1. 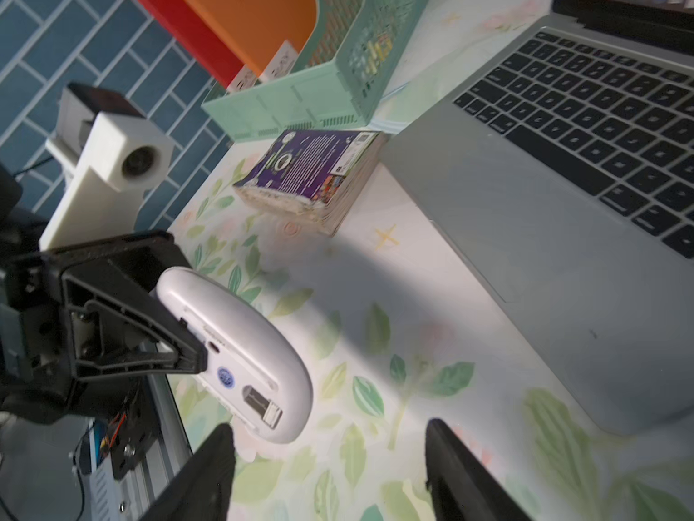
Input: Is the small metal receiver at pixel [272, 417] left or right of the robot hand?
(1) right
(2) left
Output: (2) left
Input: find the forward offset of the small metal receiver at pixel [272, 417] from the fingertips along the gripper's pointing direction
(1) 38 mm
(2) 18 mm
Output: (1) 38 mm
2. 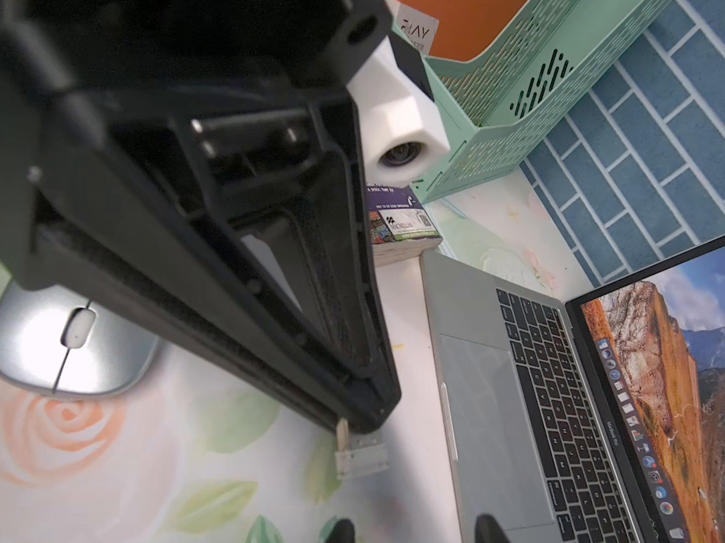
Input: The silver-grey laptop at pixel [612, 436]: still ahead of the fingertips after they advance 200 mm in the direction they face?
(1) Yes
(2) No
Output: (1) Yes
